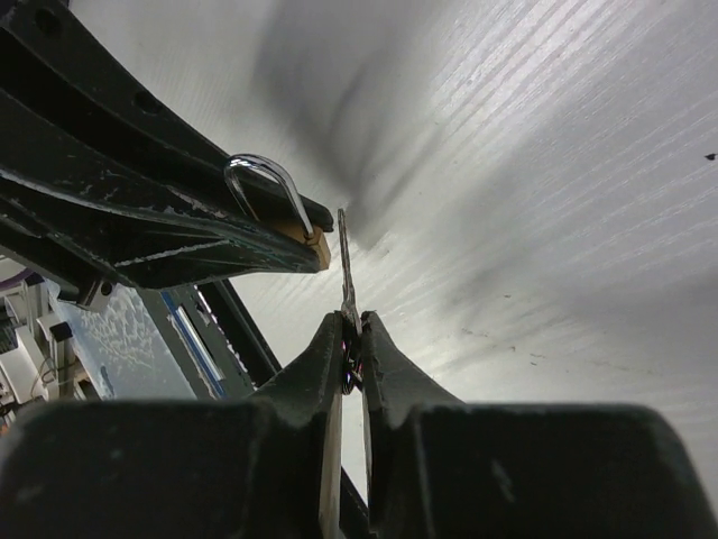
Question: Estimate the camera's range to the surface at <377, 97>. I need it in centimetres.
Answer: About 16.2 centimetres.

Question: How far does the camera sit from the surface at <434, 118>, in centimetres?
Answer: About 15.0 centimetres.

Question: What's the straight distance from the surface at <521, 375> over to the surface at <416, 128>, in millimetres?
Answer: About 98 millimetres.

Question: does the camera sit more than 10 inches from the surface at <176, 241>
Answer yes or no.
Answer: No.

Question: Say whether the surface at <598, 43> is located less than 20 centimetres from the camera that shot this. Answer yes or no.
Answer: Yes.

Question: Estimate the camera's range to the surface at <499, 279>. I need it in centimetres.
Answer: About 15.5 centimetres.

